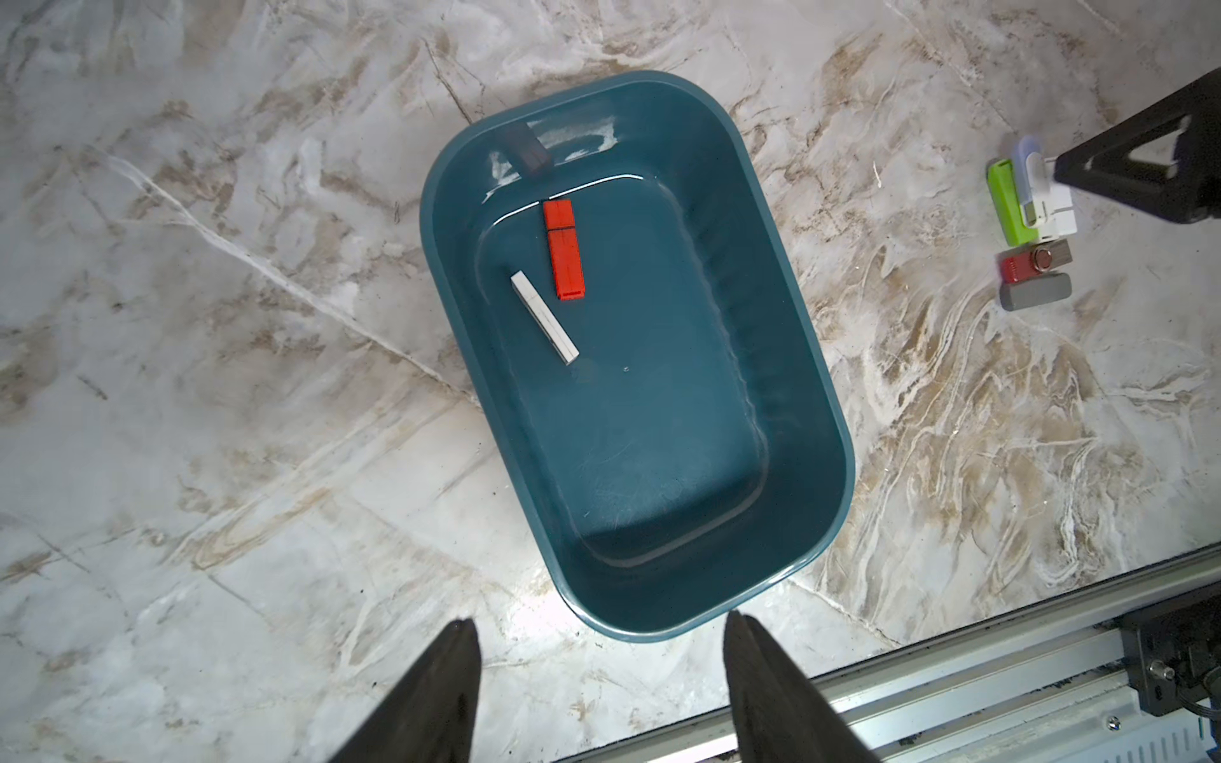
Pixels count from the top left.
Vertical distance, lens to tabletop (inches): 10.3
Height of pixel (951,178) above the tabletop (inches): 0.0
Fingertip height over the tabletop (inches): 6.5
